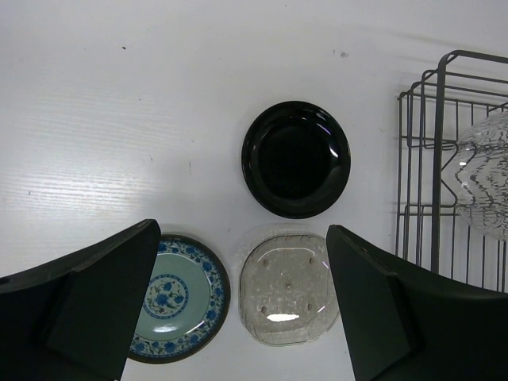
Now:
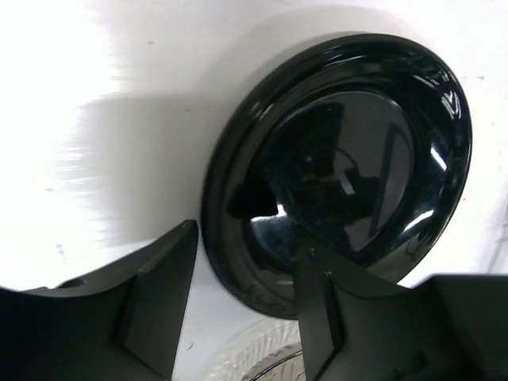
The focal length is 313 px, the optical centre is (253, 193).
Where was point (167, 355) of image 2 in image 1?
on the gripper
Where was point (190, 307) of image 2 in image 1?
[231, 205]
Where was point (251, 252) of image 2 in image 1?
[259, 172]
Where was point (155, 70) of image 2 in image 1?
[232, 108]
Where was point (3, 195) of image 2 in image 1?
[179, 140]
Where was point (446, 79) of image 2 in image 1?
[329, 118]
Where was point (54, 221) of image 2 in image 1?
[191, 152]
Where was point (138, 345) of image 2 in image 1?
on the gripper
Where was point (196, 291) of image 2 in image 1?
[235, 197]
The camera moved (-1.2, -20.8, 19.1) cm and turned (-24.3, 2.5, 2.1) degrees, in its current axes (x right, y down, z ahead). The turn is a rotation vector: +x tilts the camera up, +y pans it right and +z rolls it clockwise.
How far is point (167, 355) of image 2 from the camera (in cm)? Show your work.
In image 1: it moves with the camera, so can't triangulate
Depth by eye ≈ 10.1 cm
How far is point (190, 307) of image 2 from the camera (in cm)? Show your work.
In image 1: (231, 205)
Lens distortion: small
Without the rotation = (231, 205) rotated by (24.3, -2.5, -2.1) degrees = (213, 67)
Shift in y = 67 - 307 = -240 px
Pixels from centre = 67 - 193 = -126 px
Depth = (focal length × move down - pixels from centre × move ahead) / shift = (313 × (-20.8) - (-126) × 19.1) / (-240) = (-6510.4 - (-2406.6)) / (-240) = -4103.8 / (-240) = 17.1 cm
